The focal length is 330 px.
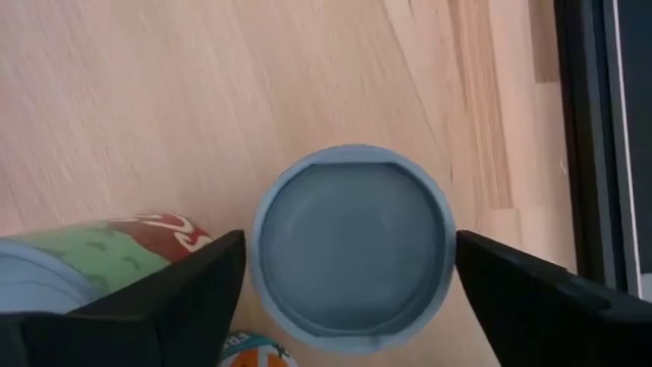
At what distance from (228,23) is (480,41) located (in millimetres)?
155

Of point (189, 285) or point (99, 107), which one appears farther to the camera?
point (99, 107)

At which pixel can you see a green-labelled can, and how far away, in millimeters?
(102, 250), 90 millimeters

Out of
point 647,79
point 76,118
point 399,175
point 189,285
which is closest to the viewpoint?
point 189,285

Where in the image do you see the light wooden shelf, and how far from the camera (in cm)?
(204, 83), 15.9 cm

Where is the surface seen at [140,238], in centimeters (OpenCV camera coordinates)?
(-6.1, 1.7, 10.9)

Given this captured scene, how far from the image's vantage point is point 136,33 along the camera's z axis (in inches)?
6.20

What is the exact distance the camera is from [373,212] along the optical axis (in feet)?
0.36

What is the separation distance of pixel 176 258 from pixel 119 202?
0.07 metres

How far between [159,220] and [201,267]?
0.242 ft

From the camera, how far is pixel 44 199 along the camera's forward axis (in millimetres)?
156

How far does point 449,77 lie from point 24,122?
0.23 m

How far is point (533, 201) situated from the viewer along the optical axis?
21.1cm

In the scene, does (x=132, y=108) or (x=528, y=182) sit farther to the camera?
(x=528, y=182)

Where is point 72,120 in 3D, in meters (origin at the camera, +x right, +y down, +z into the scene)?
(-0.120, -0.031, 0.156)

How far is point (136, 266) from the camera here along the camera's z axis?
93 mm

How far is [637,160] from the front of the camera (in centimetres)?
20.2

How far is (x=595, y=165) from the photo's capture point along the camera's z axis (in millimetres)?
197

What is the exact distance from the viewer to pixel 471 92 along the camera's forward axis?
0.688 feet
